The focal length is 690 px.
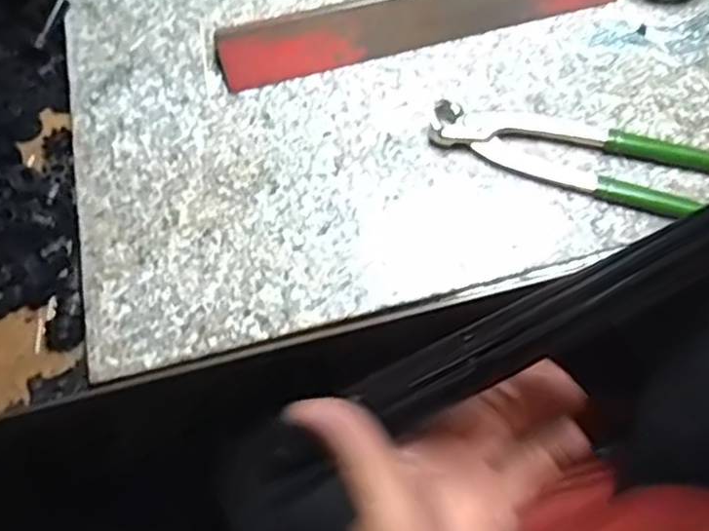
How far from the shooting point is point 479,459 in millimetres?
341

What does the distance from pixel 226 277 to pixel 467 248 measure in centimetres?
13.4

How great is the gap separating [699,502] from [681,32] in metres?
0.30

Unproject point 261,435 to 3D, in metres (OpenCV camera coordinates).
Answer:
(-0.116, 0.216, 0.950)

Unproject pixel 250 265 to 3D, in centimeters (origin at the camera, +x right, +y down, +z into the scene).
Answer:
(-5.6, -0.2, 38.9)

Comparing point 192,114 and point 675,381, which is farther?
point 675,381

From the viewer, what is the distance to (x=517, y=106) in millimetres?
408

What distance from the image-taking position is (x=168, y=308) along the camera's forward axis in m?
0.39

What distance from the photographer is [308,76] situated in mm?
426

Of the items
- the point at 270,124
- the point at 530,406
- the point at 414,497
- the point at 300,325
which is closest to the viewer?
the point at 414,497

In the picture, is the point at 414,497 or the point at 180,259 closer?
the point at 414,497

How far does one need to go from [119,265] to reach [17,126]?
5.19 inches

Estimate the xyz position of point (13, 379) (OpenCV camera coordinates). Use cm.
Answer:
(-18.2, 5.8, 40.4)

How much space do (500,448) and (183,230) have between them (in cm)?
20.8

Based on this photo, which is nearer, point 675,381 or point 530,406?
point 530,406

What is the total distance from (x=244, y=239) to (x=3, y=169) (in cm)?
16.2

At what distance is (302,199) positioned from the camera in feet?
1.31

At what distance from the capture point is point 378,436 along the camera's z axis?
284 mm

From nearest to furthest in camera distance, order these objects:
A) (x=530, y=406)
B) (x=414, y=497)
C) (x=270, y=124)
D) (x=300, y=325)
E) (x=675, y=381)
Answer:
(x=414, y=497)
(x=530, y=406)
(x=300, y=325)
(x=270, y=124)
(x=675, y=381)

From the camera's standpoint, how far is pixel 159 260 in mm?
394

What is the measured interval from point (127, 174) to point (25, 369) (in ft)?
0.39

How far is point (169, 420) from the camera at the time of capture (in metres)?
0.92

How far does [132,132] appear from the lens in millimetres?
421
